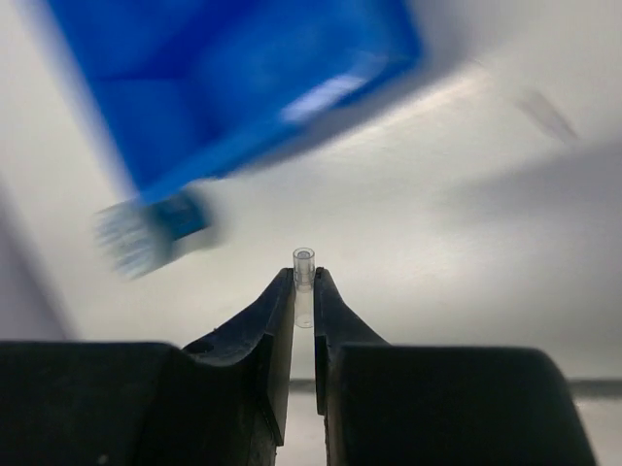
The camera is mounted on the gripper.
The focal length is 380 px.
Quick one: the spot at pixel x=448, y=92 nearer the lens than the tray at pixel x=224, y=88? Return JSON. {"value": true}
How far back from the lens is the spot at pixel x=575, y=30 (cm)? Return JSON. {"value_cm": 18.1}
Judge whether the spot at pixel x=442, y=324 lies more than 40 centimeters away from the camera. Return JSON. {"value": false}
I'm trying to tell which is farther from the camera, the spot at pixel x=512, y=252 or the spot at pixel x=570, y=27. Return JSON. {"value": "spot at pixel x=512, y=252"}
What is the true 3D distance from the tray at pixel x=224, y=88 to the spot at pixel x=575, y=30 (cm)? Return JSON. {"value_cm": 23.3}
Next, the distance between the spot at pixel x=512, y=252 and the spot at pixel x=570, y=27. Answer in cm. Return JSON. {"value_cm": 12.1}
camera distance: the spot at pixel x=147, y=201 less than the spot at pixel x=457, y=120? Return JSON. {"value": false}
